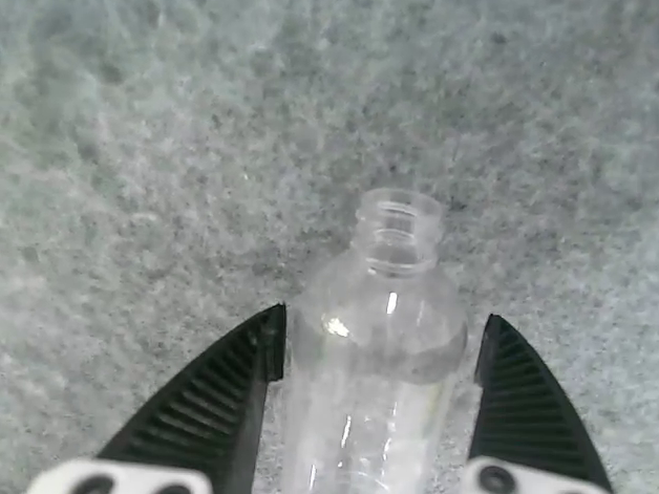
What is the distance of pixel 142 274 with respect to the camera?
0.137 m

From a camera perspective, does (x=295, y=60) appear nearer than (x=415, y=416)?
Yes

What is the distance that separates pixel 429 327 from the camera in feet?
0.428

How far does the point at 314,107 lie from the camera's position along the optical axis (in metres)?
0.114

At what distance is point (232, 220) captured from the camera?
12.9 centimetres

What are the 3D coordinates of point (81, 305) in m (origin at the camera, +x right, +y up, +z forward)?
(-0.074, -0.017, 0.143)

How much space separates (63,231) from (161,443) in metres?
0.078

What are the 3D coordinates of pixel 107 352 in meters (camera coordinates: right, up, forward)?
(-0.069, -0.033, 0.150)

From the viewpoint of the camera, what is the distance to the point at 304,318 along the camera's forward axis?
5.24 inches

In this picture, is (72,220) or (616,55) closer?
(616,55)

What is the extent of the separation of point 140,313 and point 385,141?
0.088 m

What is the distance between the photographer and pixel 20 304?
14.4 cm

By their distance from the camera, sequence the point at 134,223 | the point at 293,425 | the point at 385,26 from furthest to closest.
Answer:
the point at 293,425, the point at 134,223, the point at 385,26

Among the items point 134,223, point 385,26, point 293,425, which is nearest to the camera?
point 385,26

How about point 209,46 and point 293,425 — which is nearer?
point 209,46

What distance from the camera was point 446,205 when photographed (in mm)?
124

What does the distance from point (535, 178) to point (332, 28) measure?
0.204 ft

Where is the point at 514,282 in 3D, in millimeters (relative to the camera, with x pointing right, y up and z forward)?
(52, -10, 133)

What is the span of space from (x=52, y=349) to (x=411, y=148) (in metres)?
0.126

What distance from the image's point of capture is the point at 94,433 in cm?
16.5

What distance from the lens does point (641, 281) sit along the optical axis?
5.17 inches

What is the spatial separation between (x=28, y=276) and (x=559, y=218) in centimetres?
15.0

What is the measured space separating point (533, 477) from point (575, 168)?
3.08 inches
